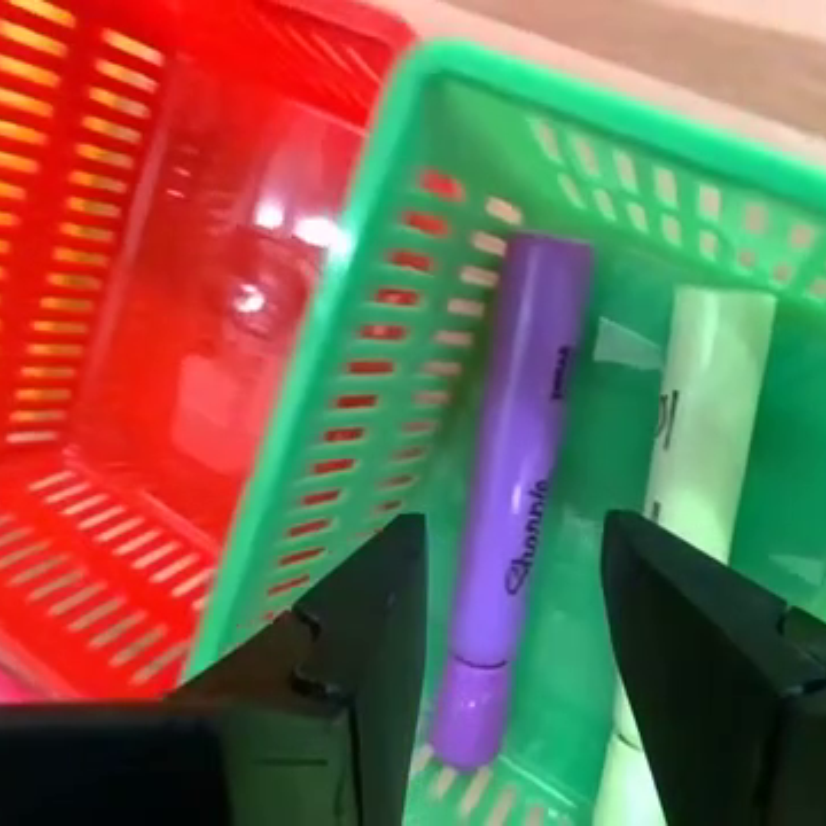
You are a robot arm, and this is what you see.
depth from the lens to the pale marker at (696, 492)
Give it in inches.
5.5 inches
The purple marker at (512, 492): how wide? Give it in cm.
1.5 centimetres
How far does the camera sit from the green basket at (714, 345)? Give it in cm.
13.6 centimetres
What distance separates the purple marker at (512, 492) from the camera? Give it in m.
0.154 metres
